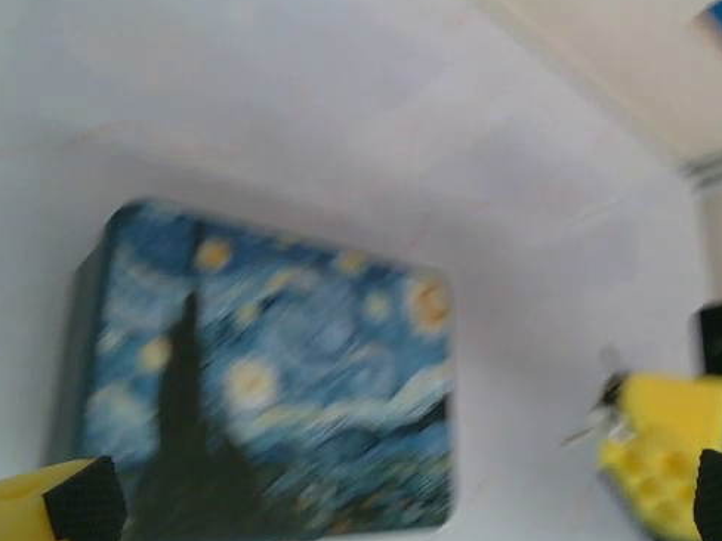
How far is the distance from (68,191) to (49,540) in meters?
0.24

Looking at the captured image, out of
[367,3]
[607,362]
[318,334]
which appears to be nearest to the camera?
[318,334]

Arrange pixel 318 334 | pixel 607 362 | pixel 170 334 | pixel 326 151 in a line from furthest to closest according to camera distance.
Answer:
1. pixel 607 362
2. pixel 326 151
3. pixel 318 334
4. pixel 170 334

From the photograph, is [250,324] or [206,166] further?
[206,166]

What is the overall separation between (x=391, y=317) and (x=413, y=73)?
259mm

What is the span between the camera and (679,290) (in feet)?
2.16

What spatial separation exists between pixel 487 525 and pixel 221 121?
314 mm

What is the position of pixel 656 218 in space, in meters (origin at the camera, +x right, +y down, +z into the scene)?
(0.351, -0.062, 0.670)

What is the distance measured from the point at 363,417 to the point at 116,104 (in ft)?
0.69

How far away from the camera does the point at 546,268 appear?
1.673ft

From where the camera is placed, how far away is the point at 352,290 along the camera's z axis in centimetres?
27.8

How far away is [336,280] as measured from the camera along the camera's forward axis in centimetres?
27.4

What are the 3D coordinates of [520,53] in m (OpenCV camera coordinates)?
(0.161, -0.219, 0.578)

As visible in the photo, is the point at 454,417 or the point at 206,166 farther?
the point at 454,417

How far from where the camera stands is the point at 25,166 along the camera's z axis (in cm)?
28.0

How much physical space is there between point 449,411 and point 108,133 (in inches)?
8.92

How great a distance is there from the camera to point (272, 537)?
0.23 m

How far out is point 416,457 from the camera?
27.6cm

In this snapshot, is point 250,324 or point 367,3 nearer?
point 250,324

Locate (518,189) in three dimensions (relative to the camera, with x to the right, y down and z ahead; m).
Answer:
(0.141, -0.072, 0.514)

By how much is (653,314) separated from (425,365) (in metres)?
0.42

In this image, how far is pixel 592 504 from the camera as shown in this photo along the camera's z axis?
46.3 centimetres

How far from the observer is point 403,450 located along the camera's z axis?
10.73 inches
